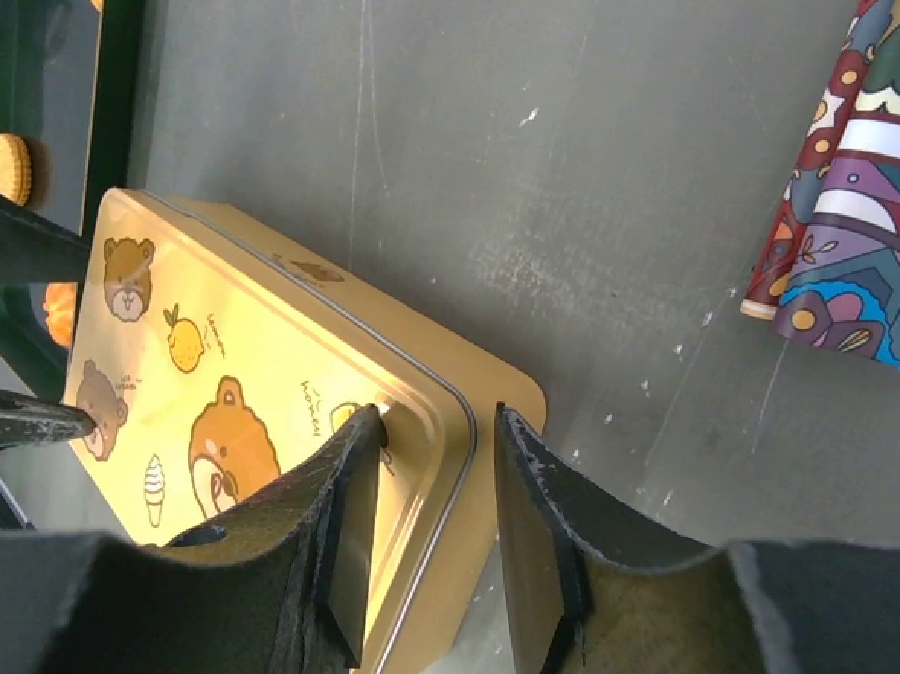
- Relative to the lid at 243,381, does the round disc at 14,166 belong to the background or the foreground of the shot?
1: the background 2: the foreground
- 1
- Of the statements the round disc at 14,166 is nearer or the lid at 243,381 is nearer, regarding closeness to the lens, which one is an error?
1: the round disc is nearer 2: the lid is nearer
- 1
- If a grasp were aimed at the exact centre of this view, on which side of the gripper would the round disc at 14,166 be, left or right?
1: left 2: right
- 1
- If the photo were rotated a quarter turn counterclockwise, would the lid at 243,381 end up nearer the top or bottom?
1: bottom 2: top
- 1
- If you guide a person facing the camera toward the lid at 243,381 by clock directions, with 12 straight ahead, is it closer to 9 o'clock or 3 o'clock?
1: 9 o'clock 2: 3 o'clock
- 2
